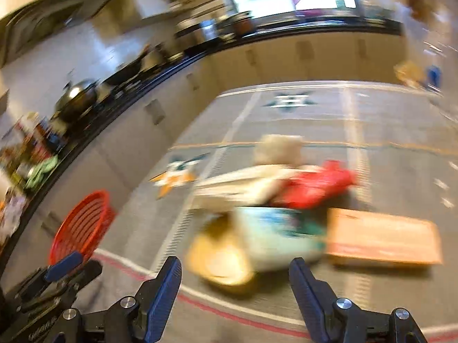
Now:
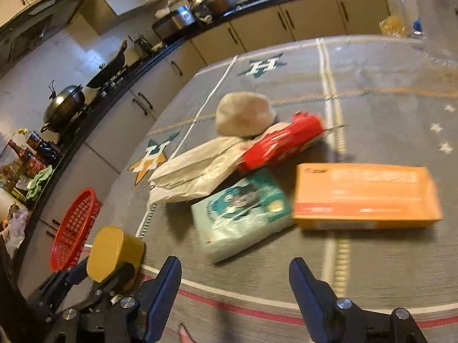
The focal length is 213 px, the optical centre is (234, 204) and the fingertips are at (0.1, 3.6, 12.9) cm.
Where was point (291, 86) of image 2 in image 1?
[320, 128]
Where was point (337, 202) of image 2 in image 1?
[362, 244]
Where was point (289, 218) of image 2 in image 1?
[321, 253]
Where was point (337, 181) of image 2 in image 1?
[365, 227]
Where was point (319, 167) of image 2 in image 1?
[349, 213]
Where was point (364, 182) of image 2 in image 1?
[385, 230]
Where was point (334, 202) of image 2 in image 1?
[361, 244]
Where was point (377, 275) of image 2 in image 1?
[387, 303]
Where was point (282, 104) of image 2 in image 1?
[312, 145]
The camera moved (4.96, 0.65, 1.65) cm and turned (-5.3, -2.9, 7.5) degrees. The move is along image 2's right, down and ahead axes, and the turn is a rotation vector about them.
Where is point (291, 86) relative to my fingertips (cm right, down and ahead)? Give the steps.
Same point in image 1: (320, 128)
Lens distortion: noticeable, but triangulation still works here
Corrected for the turn = (320, 128) rotated by (5.3, 2.9, -7.5) degrees = (324, 91)
Shift in x = 324 − 291 = 33 px
Pixels from centre = 324 − 234 = 90 px
Depth = (focal length × move right − pixels from centre × move ahead) / shift = (213 × 4.96 − 90 × 1.65) / 33 = (1056.48 − 148.5) / 33 = 907.98 / 33 = 27.5 cm
Right of the camera ≈ 8.6 cm
Down from the camera ≈ -17.7 cm
Offset = (right, down, depth) − fingertips = (8.6, -17.7, 27.5) − (0.1, 3.6, 12.9) = (8.5, -21.3, 14.6) cm
If I closed now, would that point be between the fingertips? no
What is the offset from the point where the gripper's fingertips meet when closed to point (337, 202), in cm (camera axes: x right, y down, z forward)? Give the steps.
Same point in image 1: (362, 244)
Lens distortion: too large to triangulate
Estimated depth ≈ 12.8 cm
Right of the camera ≈ 6.7 cm
Down from the camera ≈ -0.1 cm
Offset = (right, down, depth) − fingertips = (6.7, -0.1, 12.8) − (0.1, 3.6, 12.9) = (6.6, -3.7, -0.1) cm
If I closed now, would that point be between the fingertips? no
